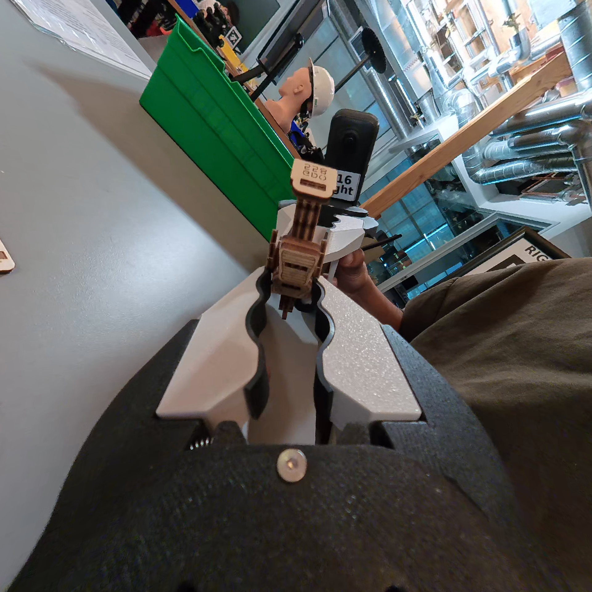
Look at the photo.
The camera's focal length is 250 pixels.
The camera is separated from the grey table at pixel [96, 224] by 16.2cm.
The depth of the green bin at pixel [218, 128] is 32.2cm.
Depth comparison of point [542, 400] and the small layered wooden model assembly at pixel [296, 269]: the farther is point [542, 400].
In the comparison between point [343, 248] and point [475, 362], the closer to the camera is point [343, 248].
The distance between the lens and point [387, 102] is 488.4cm.
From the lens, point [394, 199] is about 258.4cm away.
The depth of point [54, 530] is 4.5cm.
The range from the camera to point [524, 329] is 25.6cm.
